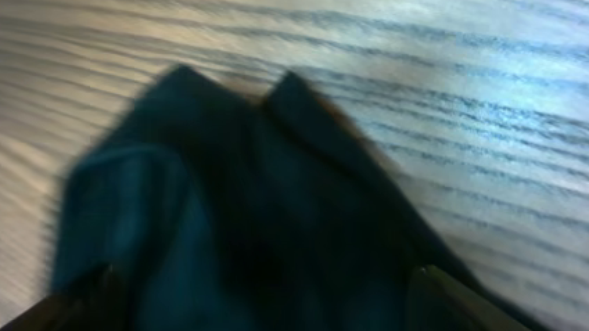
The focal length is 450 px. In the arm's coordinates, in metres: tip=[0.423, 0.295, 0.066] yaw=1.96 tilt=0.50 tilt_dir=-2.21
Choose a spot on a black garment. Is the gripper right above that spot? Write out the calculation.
Black garment: at (265, 241)
Where the gripper would land: (317, 219)
Offset right in the picture ≈ -0.019 m
Offset up in the picture ≈ -0.009 m
Picture right, in the arm's axes = (cos(yaw), sin(yaw)) = (cos(1.96), sin(1.96)) = (-0.379, 0.925)
Picture up, in the arm's axes = (-sin(yaw), cos(yaw)) = (-0.925, -0.379)
Move = offset right · picture right + offset up · picture up = -0.019 · (-0.379, 0.925) + (-0.009) · (-0.925, -0.379) = (0.016, -0.014) m
Target = tip + move = (0.423, 0.295) + (0.016, -0.014) = (0.439, 0.281) m
Length of the move = √(0.016² + (-0.014)²) = 0.021 m
Lined up (within 0.02 m)? 0.021 ≥ 0.02, so no
